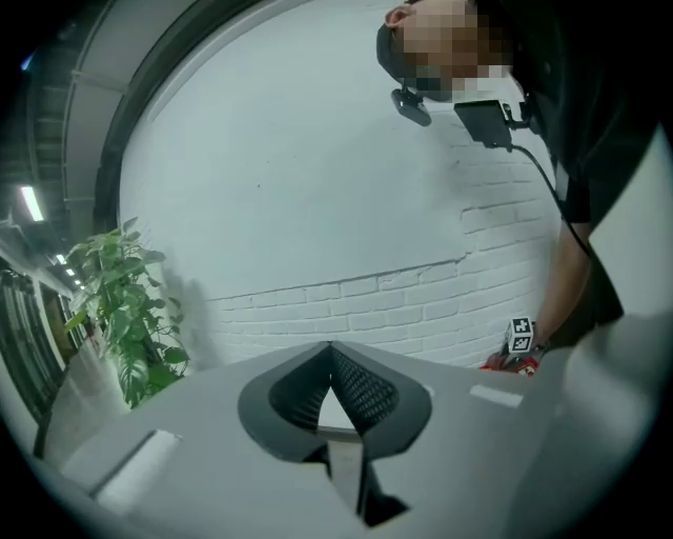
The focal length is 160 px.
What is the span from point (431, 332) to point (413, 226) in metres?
0.35

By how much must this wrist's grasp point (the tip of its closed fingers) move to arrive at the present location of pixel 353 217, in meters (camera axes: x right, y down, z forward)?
(0.041, -0.197, 0.314)

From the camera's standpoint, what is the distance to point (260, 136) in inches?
15.84

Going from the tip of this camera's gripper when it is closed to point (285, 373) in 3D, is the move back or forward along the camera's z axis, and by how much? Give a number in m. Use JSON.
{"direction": "back", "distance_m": 0.042}

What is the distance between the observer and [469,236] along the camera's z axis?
378 mm

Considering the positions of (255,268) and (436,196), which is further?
(255,268)

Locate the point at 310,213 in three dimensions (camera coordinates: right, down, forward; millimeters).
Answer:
(-73, -162, 440)

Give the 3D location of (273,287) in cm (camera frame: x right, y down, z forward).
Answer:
(-21.2, 6.3, 52.0)

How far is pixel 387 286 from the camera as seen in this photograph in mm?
459

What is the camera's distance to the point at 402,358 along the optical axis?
7.9 centimetres

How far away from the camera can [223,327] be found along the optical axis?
0.62m

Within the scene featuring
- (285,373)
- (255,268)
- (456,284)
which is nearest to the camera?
(285,373)

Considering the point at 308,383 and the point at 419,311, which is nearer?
the point at 308,383

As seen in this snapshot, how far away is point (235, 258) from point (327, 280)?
1.154ft

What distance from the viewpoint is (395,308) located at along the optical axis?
47.1 centimetres

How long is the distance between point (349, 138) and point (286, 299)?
53.5 cm

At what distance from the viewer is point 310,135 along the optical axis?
1.250 feet

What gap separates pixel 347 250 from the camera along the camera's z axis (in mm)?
449

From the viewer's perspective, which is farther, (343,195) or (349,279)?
(349,279)

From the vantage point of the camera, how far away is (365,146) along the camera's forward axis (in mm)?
369

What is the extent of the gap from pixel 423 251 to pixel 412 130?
1.142 ft

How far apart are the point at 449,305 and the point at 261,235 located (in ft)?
2.11

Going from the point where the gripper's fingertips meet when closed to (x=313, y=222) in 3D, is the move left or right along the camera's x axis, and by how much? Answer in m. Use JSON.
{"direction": "left", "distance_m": 0.072}

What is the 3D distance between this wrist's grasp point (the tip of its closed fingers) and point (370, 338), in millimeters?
454

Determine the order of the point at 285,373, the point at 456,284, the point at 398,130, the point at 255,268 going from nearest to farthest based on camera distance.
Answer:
the point at 285,373, the point at 398,130, the point at 456,284, the point at 255,268

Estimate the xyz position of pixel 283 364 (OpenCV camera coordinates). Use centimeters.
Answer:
(-2.8, 5.1, 7.5)

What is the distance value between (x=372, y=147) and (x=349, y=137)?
0.07 m
